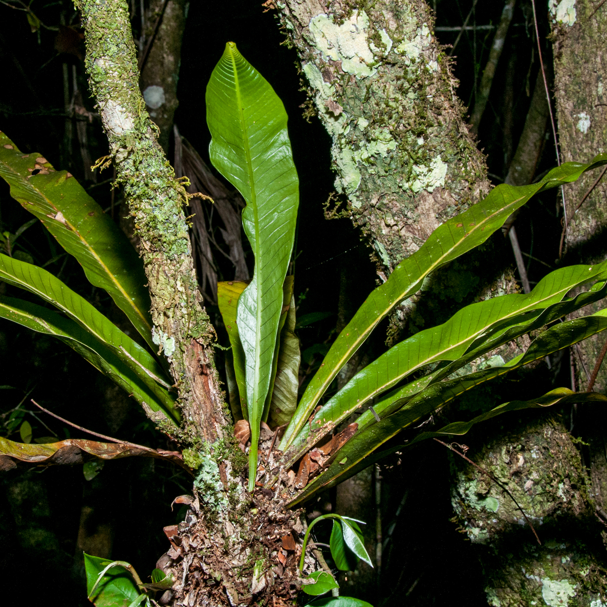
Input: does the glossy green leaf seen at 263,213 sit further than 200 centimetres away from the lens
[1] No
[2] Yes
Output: [1]
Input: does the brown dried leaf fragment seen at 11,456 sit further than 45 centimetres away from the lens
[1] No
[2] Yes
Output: [2]
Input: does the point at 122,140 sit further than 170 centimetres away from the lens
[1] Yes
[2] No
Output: [2]
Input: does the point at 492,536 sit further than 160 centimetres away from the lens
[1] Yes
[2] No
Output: [2]
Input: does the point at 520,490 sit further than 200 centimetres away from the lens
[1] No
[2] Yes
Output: [1]
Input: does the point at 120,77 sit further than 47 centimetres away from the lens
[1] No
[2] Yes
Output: [2]
